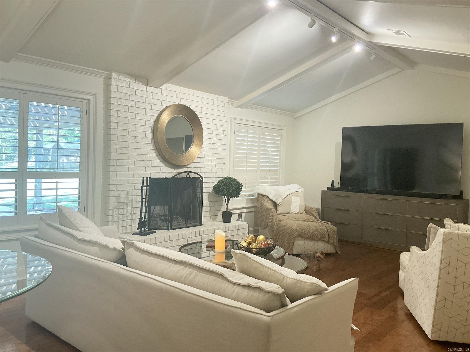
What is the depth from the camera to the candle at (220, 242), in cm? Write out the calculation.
Opposite edges: (219, 230), (219, 251)
Physical size across the view ≈ 19.8 cm
Size in the image = 251 − 230 = 21 px
Focal length ≈ 380 px
Depth = focal length × physical size / size in the image = 380 × 19.8 / 21 = 358.3 cm
